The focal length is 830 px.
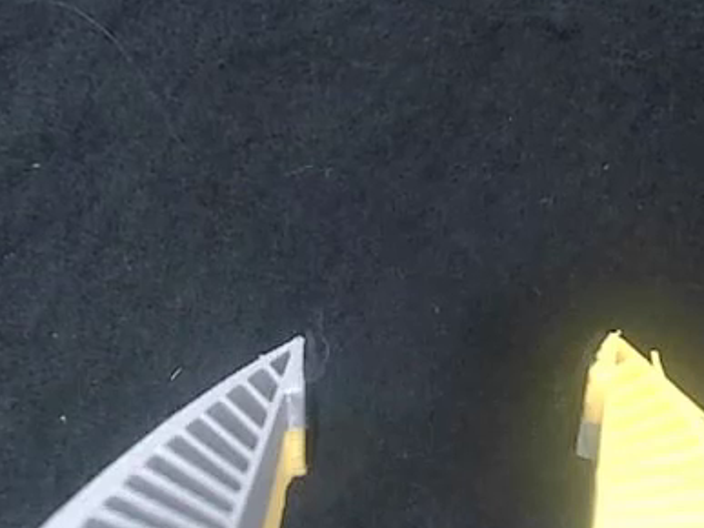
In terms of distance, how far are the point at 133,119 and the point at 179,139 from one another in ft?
0.03

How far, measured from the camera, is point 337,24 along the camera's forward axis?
182 mm

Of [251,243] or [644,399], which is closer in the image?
[644,399]

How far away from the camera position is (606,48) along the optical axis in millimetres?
183

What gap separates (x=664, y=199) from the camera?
0.616ft

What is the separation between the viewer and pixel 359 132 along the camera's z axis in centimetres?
18.5

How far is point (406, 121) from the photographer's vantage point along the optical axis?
0.606 ft

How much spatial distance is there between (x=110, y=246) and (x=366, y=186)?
5.8 cm

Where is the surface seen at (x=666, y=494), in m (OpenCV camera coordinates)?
(0.037, 0.027, 0.096)

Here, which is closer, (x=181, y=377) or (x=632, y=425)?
(x=632, y=425)

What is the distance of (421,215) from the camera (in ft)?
0.61

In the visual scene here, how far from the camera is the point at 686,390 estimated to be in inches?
7.61

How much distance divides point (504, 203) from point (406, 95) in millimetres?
33

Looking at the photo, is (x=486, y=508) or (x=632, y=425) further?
(x=486, y=508)

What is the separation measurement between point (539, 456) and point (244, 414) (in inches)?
3.86

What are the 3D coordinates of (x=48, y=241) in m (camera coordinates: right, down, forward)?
(-0.066, -0.005, 0.185)

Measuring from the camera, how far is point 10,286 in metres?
0.19

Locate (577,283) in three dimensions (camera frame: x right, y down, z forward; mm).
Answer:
(52, 4, 189)

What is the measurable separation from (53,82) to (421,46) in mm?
80

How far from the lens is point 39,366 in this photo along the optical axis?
189 millimetres

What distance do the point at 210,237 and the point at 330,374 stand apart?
4.1cm
